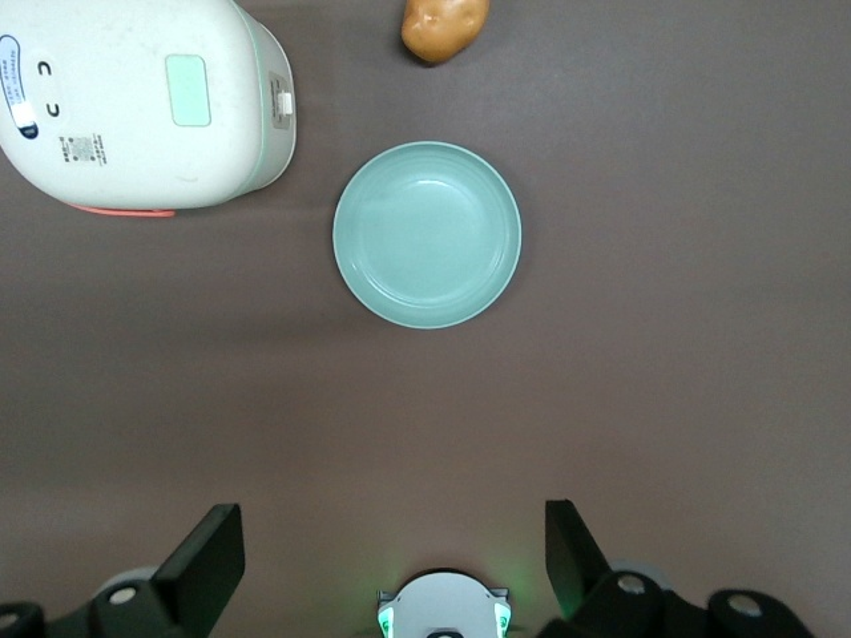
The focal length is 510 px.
- will need to grip the pale green plate, how wide is it
In centimeters, please.
- Close to 19.9 cm.
- Is the rice cooker nearer the camera than the pale green plate, or is it the reverse?
- It looks like the rice cooker is nearer.
- gripper aperture needed for the button? In centimeters, please.
- I'd put it at 2.5 cm.
- Camera distance of the button? In centimeters, please.
- Depth: 34.4 cm.
